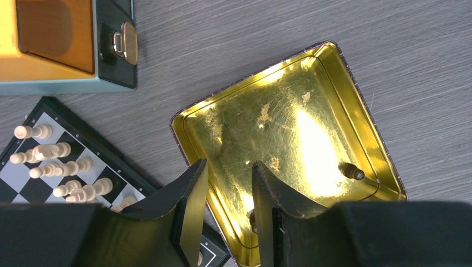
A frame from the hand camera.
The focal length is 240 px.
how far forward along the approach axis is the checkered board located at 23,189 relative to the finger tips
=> Only counting the approach direction, the checkered board located at 23,189 is forward of the fingertip plane by 5.0 cm.
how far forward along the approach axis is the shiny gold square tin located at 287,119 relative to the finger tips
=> Only counting the approach direction, the shiny gold square tin located at 287,119 is forward of the fingertip plane by 10.3 cm.
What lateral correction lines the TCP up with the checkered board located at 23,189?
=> Relative to the jaws, the side-to-side position of the checkered board located at 23,189 is 24.1 cm to the left.
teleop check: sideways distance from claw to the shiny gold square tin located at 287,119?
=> With respect to the gripper tips, the lateral displacement of the shiny gold square tin located at 287,119 is 6.3 cm to the right.
